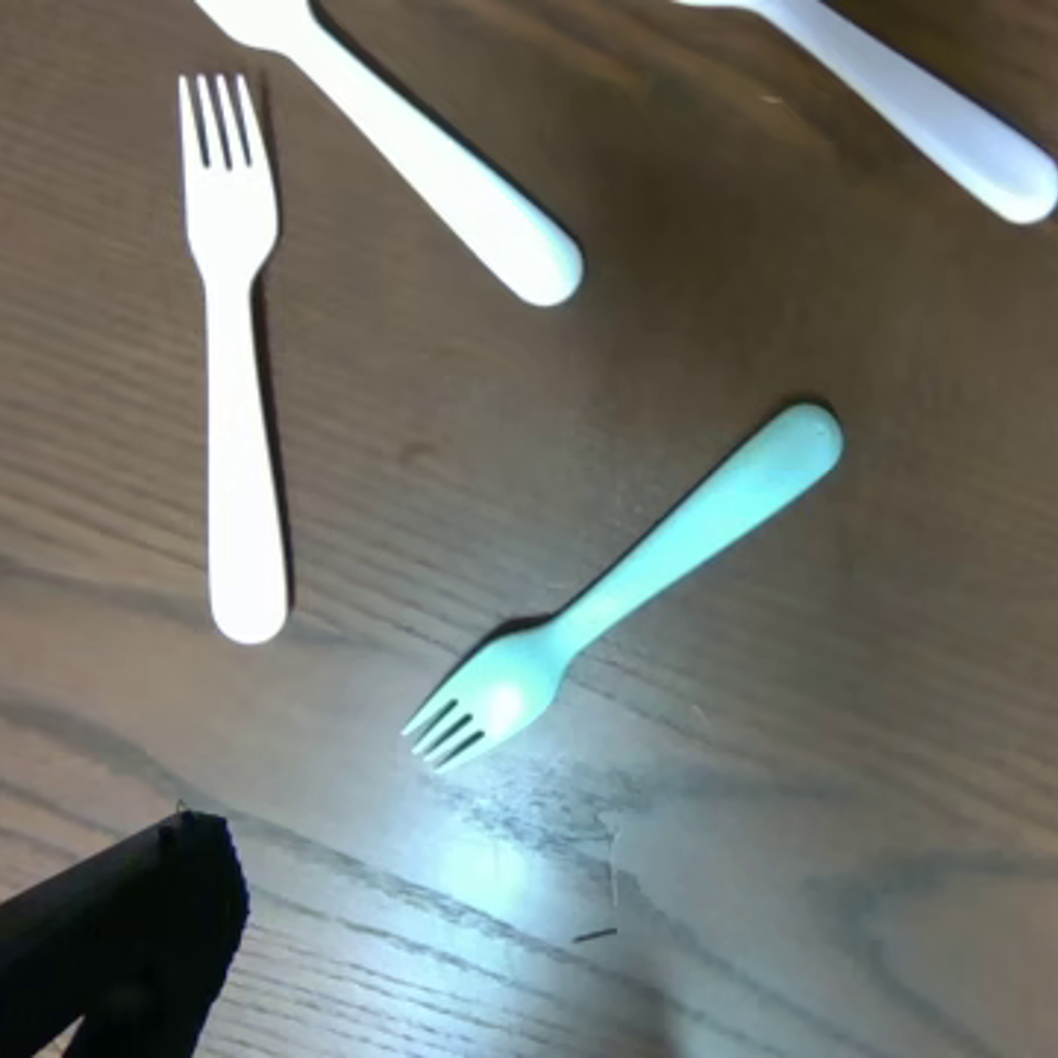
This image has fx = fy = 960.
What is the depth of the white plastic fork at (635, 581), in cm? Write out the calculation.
Physical span: about 16.0 cm
Edges: (419, 754), (835, 422)
Apparent span = sqrt((835 - 419)^2 + (754 - 422)^2) = 532 px
Depth = focal length * physical span / apparent span = 960 * 16.0 / 532 = 28.9 cm
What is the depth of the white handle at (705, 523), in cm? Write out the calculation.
Physical span: about 10.5 cm
Edges: (561, 644), (832, 418)
Apparent span = sqrt((832 - 561)^2 + (644 - 418)^2) = 353 px
Depth = focal length * physical span / apparent span = 960 * 10.5 / 353 = 28.6 cm
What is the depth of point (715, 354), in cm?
28.6
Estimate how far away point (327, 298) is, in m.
0.28
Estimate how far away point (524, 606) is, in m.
0.29
